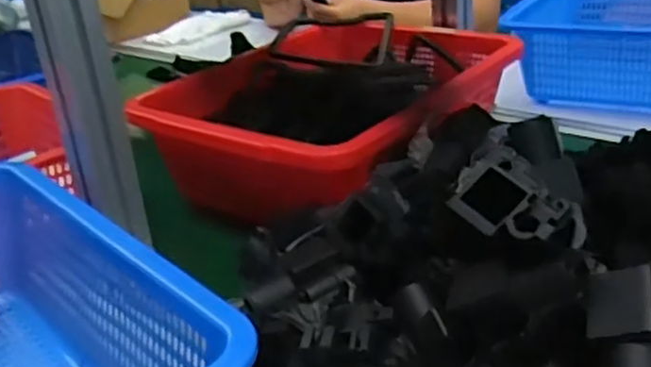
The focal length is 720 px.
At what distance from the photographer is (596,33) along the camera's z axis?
2.917ft

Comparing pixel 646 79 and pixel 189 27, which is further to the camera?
pixel 189 27

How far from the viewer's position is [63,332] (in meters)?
0.567

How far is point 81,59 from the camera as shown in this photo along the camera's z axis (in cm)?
55.6

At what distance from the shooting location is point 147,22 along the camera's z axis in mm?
1568

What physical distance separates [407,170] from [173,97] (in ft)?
1.215

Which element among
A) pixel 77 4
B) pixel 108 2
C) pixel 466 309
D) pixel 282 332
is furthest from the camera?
pixel 108 2

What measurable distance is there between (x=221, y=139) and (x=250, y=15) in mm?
1061

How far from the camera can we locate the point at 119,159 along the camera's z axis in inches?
23.49

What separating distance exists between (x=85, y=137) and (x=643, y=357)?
0.436m

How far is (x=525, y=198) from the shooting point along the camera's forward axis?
38.7cm

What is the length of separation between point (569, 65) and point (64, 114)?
64.3 centimetres

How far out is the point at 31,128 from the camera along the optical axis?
34.91 inches

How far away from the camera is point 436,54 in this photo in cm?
91.9

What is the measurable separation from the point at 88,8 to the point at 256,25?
1.092 meters

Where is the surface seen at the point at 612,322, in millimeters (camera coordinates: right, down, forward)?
(140, 68, 350)

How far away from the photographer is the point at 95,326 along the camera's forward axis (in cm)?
52.2

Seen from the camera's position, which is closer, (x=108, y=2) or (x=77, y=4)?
(x=77, y=4)

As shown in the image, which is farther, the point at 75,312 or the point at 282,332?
the point at 75,312

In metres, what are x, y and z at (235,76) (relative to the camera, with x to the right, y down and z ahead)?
(-0.111, -0.131, 0.882)

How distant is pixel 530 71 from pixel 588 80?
0.075 metres

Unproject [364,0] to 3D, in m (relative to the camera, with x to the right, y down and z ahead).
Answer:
(0.069, -0.321, 1.260)

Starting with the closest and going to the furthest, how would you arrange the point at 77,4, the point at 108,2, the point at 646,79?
1. the point at 77,4
2. the point at 646,79
3. the point at 108,2
